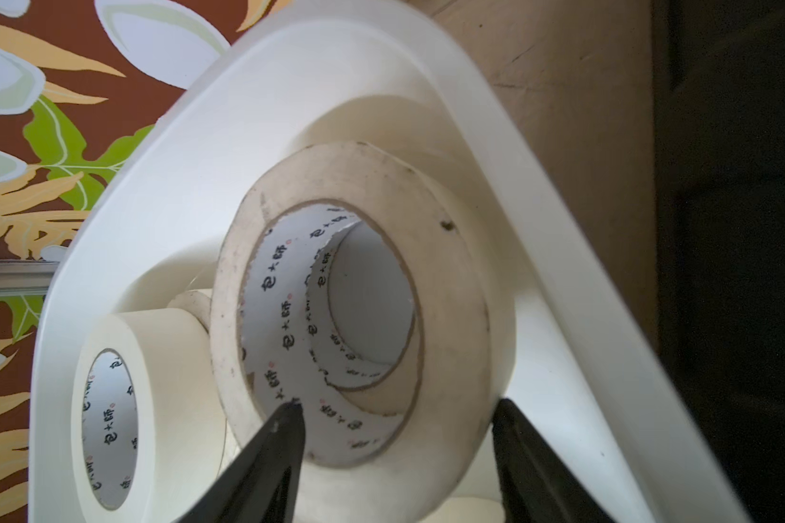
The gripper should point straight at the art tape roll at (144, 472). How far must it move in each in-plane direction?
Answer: 4.9 inches left, then 3.1 inches down.
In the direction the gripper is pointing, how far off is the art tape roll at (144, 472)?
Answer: 1.1 inches.
